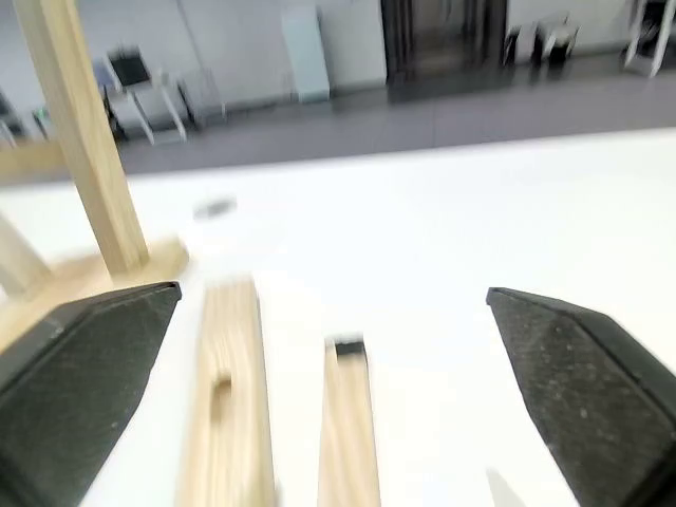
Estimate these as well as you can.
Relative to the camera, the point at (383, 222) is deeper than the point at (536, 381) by 230 millimeters.
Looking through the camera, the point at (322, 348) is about 198 millimeters away.
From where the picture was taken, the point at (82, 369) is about 61 millimeters away.
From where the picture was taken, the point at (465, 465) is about 135 millimeters away.
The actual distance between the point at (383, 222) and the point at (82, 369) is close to 270 millimeters.
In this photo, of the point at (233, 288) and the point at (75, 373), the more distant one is the point at (233, 288).
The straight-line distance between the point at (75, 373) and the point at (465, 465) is 142 millimeters.
